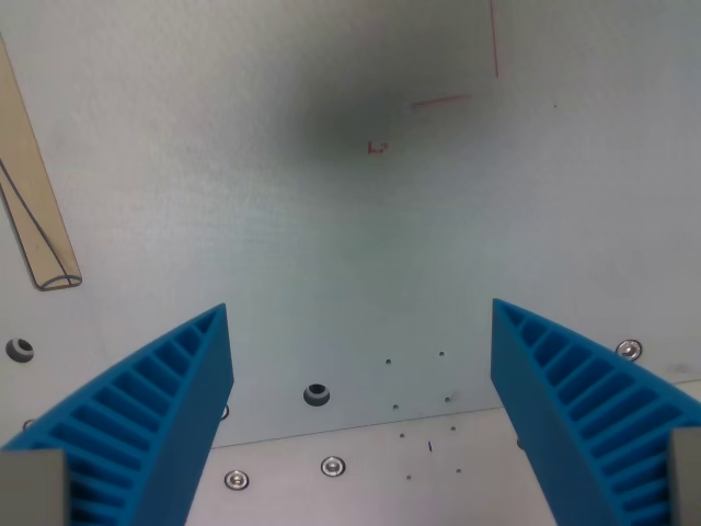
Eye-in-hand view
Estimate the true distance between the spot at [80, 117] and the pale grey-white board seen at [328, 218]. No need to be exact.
roughly 0.15 metres
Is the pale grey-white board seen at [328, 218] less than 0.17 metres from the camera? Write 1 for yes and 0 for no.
0
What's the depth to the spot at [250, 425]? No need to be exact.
roughly 0.47 metres
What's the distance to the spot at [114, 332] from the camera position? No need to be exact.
roughly 0.44 metres
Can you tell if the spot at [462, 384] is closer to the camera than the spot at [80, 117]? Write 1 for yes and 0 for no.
0
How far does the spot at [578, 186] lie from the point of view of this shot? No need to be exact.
roughly 0.41 metres
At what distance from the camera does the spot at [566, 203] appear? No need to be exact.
roughly 0.41 metres
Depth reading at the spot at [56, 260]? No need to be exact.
roughly 0.42 metres
